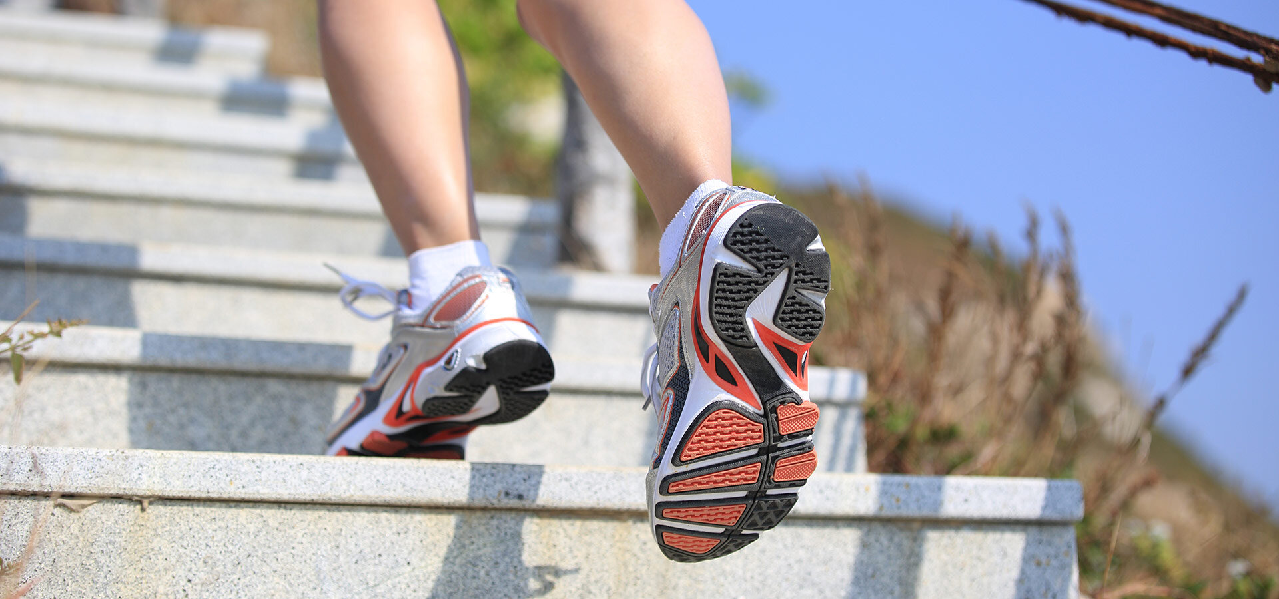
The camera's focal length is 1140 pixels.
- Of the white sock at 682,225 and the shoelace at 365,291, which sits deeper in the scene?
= shoelace
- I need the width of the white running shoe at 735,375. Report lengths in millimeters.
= 98
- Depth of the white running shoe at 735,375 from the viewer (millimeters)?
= 687
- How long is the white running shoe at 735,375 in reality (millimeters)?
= 222
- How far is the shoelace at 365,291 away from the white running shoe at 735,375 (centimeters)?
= 38.6
